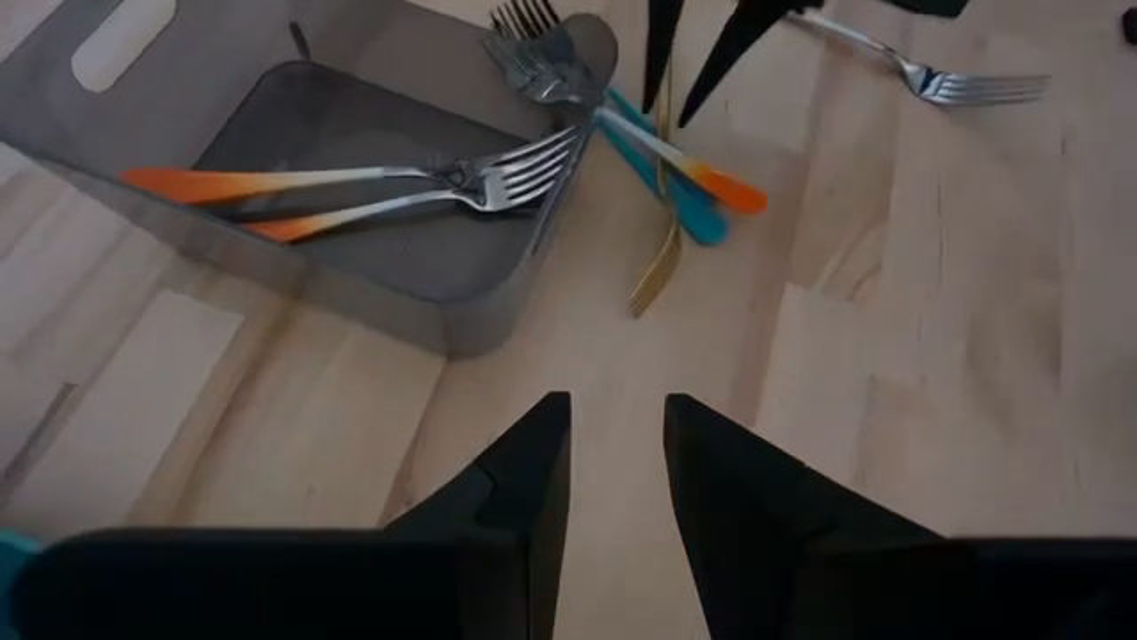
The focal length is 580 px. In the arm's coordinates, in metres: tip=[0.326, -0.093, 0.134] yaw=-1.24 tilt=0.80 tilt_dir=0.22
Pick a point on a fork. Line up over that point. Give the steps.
Fork: at (949, 89)
Spot straight below the gripper: (560, 519)
Error right in the picture ≈ 0.228 m
Error up in the picture ≈ 0.243 m
Picture right, in the arm's axes = (cos(yaw), sin(yaw)) = (cos(-1.24), sin(-1.24)) = (0.325, -0.946)
Picture up, in the arm's axes = (-sin(yaw), cos(yaw)) = (0.946, 0.325)
Move = error right × picture right + error up × picture up = 0.228 × (0.325, -0.946) + 0.243 × (0.946, 0.325) = (0.304, -0.137) m
Target = tip + move = (0.326, -0.093) + (0.304, -0.137) = (0.630, -0.230) m
Distance to move = √(0.304² + (-0.137)²) = 0.333 m
Already lined up (within 0.02 m)? 0.333 ≥ 0.02, so no
